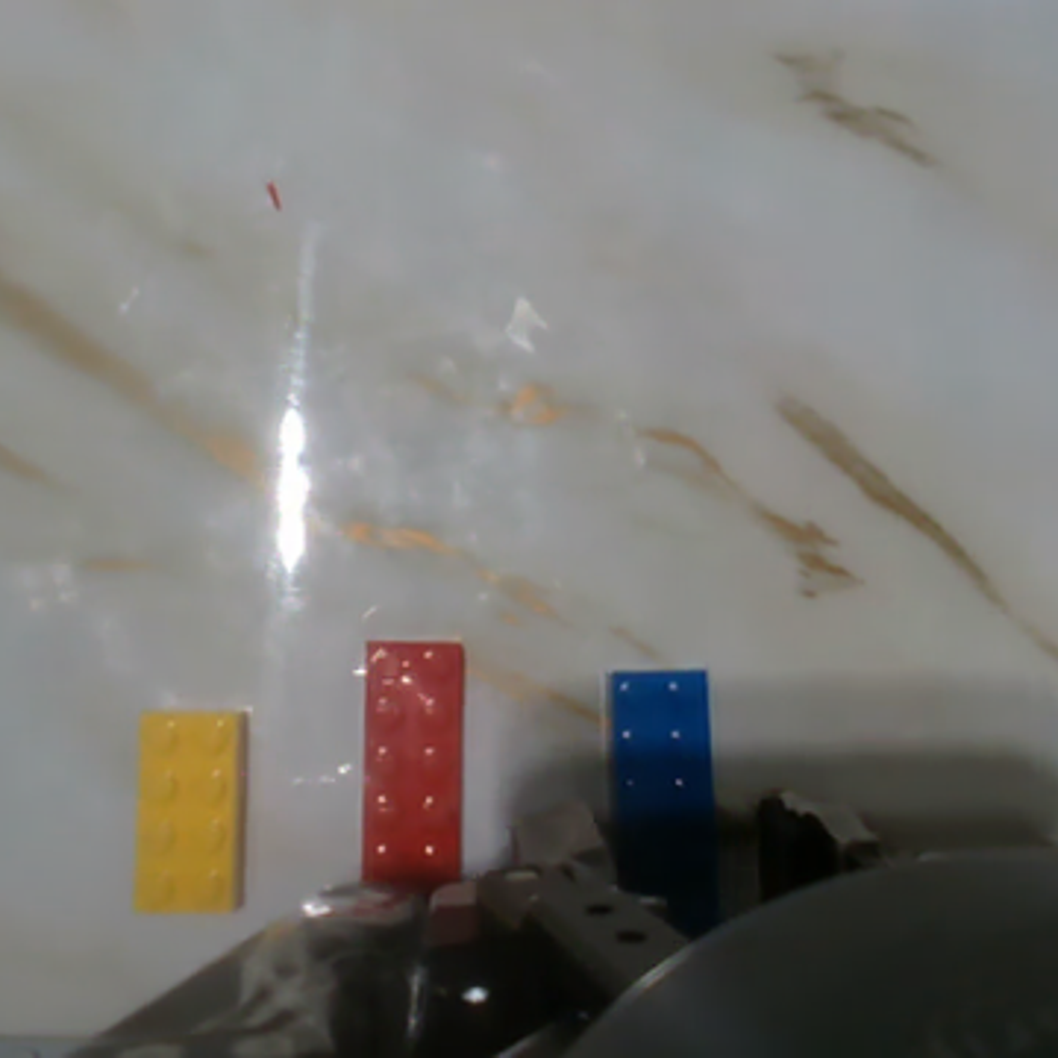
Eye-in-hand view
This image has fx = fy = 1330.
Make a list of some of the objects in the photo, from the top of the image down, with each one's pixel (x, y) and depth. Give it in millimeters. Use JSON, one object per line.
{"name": "red toy brick", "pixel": [412, 692], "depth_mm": 222}
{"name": "blue toy brick", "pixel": [659, 724], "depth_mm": 221}
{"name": "yellow toy brick", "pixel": [192, 762], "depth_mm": 218}

